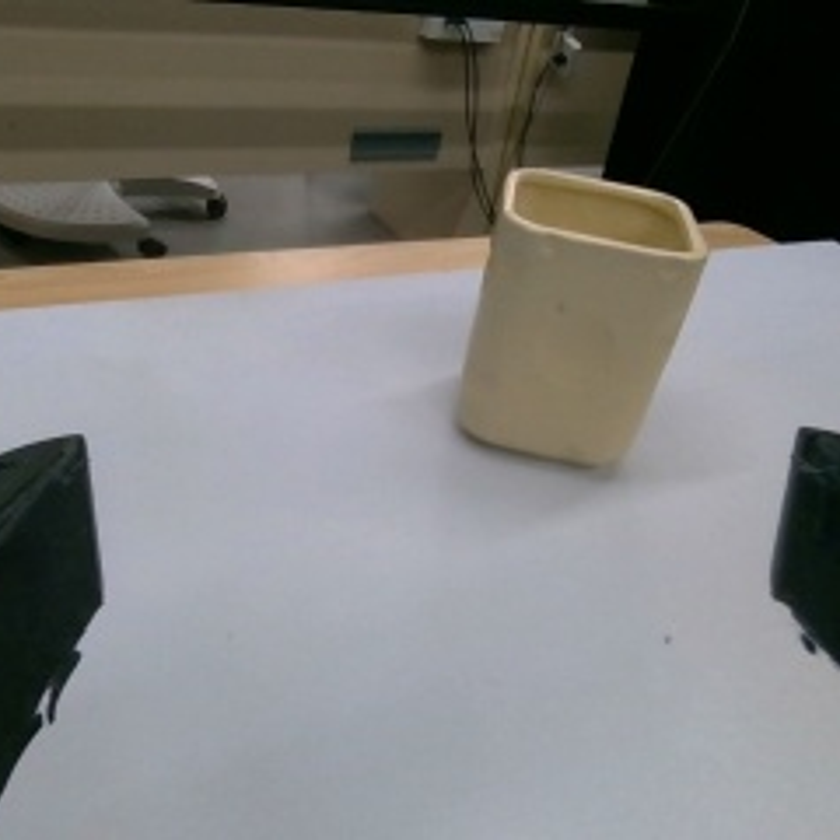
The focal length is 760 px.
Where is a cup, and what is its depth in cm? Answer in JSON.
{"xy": [596, 257], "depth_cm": 29.0}
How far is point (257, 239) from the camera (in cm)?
201.4
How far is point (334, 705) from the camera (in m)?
0.238
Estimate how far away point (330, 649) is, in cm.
25.6
